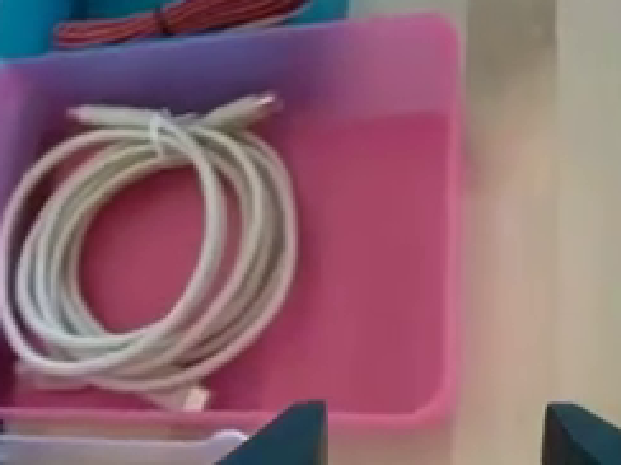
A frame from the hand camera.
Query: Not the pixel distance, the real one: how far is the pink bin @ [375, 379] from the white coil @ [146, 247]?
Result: I get 15.0 centimetres.
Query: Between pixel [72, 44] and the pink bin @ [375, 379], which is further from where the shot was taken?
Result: That's pixel [72, 44].
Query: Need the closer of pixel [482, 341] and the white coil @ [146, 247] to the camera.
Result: Pixel [482, 341] is in front.
